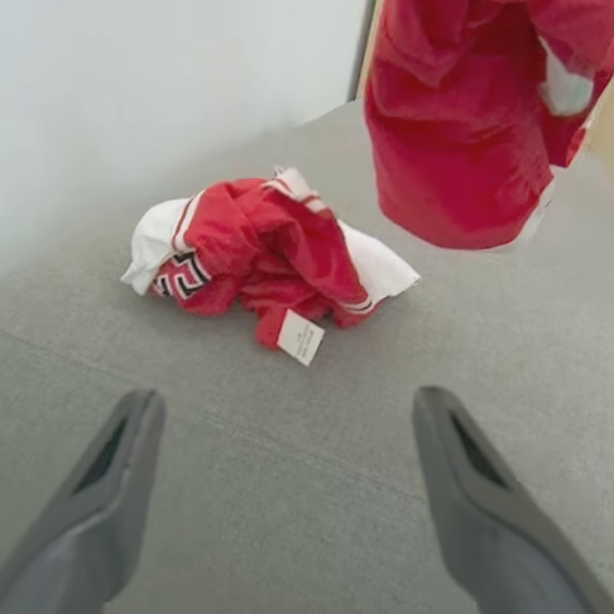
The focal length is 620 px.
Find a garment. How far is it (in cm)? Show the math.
Position in the image: (249, 245)
Endpoints: (253, 310), (306, 182)
Apparent span = √((306 − 253)² + (310 − 182)²) = 139 px
Actual span ≈ 9.2 cm
Depth = focal length × actual span ÷ apparent span = 620 × 9.2 ÷ 139 = 41.0 cm
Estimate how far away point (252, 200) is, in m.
0.401
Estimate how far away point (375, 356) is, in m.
0.418
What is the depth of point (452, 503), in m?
0.081
